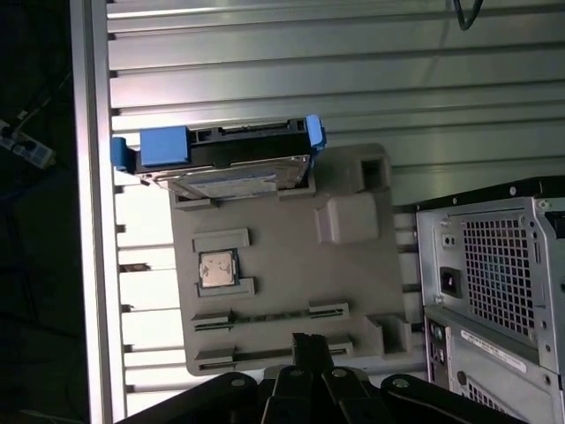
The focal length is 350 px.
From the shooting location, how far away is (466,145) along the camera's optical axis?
1.166 ft

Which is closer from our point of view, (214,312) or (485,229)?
(485,229)

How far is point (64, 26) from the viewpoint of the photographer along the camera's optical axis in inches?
45.65

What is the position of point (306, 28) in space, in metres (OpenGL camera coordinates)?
(0.025, 0.194, -0.358)

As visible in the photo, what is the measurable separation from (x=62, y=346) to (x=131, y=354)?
3.273 feet

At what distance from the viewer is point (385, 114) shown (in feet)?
1.17

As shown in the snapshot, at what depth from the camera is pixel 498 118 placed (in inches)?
14.05

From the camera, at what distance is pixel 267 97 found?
0.35 m

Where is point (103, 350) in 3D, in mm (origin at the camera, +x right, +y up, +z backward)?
(-178, -133, -344)

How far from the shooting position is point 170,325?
0.35m

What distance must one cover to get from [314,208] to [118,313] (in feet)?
0.73

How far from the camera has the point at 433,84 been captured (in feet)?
1.17

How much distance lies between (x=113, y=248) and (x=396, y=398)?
1.050ft

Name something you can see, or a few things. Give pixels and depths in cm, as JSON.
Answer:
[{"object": "disk", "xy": [222, 162], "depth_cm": 19.6}, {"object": "grey fixture plate", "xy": [274, 239], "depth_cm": 34.2}, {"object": "processor chip", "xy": [218, 269], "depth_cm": 33.1}]

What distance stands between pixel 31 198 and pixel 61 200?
0.10 m

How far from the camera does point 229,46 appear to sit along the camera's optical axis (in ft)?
1.17

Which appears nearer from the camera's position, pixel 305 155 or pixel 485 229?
pixel 305 155

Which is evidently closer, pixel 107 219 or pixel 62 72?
pixel 107 219
